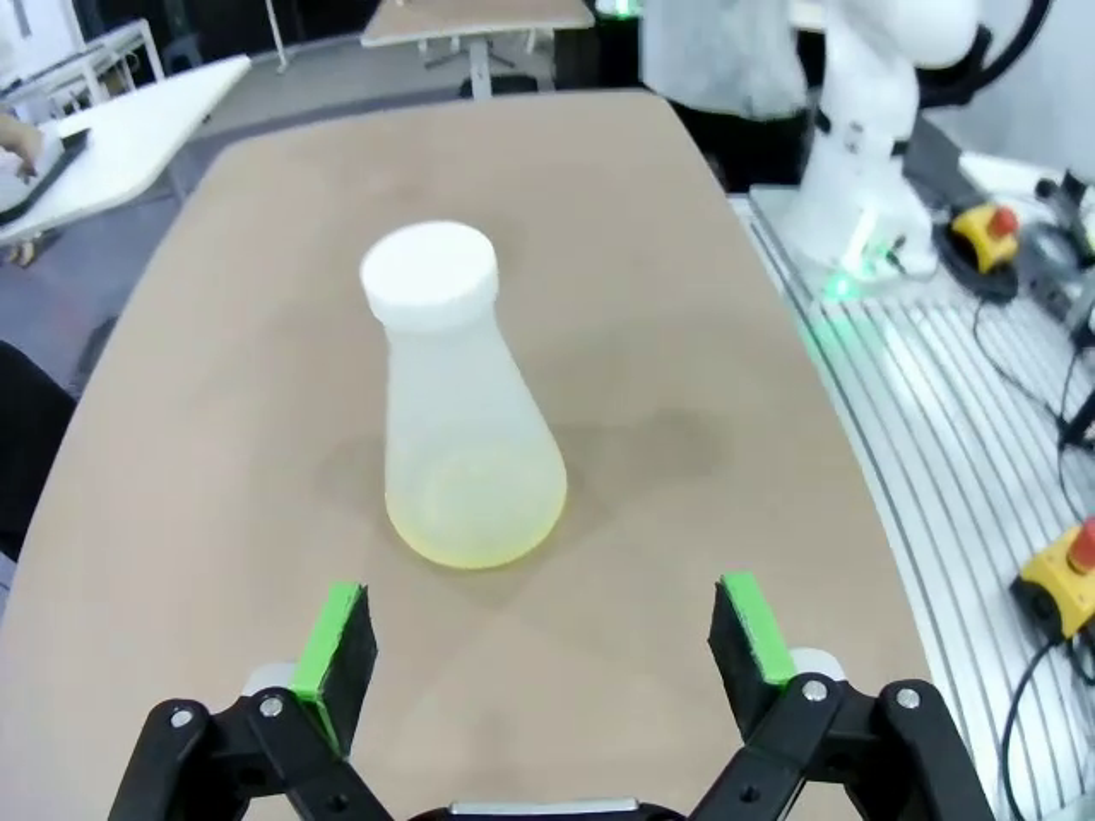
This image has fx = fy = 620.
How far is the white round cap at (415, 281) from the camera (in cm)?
22.8
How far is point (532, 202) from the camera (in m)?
0.559
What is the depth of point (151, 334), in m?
0.472
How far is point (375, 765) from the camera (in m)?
0.263
